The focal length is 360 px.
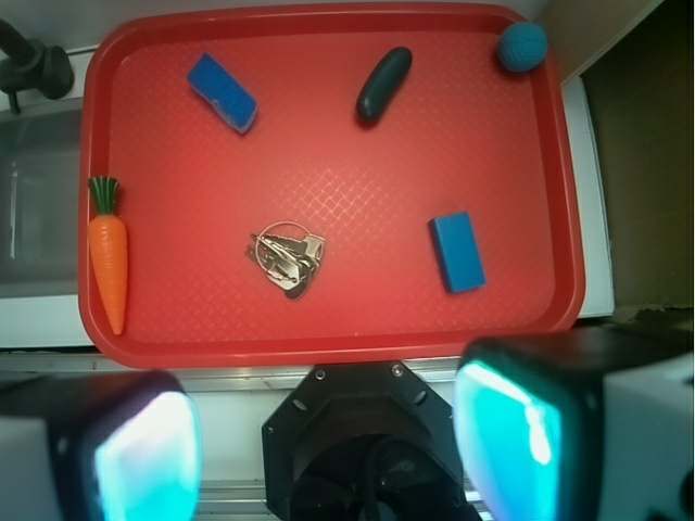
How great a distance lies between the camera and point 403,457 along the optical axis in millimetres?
196

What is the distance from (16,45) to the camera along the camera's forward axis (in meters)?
0.261

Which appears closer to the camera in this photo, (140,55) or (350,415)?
(350,415)

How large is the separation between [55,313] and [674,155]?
0.498 meters

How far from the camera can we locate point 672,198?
0.236 metres

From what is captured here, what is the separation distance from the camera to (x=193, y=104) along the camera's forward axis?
30.0 centimetres

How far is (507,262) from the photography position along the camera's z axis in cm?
29.5

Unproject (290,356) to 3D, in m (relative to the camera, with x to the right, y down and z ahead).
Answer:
(-0.030, 0.070, 0.275)

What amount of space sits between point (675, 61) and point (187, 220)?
0.382m

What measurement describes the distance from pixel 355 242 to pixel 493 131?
0.155 meters

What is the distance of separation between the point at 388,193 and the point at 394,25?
0.153 meters

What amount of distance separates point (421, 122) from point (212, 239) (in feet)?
0.664

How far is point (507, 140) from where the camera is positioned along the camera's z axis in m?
0.304

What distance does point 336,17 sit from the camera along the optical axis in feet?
0.984

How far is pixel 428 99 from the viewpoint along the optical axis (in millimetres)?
305

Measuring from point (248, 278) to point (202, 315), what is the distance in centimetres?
4.7

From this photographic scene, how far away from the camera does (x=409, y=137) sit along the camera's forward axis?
0.302m

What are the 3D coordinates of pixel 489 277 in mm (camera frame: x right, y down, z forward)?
(132, 10, 294)

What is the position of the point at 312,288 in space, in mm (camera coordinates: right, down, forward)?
(-14, 18, 290)

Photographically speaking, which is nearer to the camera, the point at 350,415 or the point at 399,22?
the point at 350,415
